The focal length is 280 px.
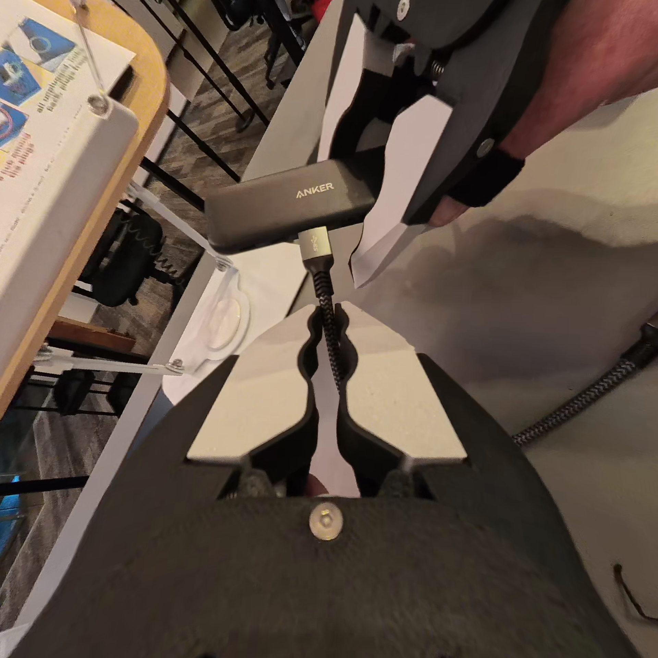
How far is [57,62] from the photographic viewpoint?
6.80 inches

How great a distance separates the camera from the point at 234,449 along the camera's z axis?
0.06 metres

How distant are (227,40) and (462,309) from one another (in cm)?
562.2

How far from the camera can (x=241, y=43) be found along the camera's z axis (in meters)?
3.45

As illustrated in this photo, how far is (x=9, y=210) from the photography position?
0.545 ft

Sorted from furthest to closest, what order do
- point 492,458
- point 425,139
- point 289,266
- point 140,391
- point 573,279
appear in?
point 140,391 → point 289,266 → point 573,279 → point 425,139 → point 492,458

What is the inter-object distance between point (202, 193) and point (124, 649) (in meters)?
3.10

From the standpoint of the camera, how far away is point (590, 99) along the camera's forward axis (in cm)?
8.8

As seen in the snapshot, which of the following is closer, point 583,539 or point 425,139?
point 425,139

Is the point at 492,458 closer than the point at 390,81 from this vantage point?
Yes

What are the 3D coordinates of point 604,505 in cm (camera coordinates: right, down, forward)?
(12.5, 8.0, 12.5)

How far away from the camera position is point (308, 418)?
0.07 m

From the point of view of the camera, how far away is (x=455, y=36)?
0.261 feet

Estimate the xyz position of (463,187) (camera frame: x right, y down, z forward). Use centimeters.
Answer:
(5.5, -5.8, 11.4)

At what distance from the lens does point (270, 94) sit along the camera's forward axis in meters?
2.45

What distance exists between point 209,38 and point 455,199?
5.93m

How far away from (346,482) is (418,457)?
151 mm
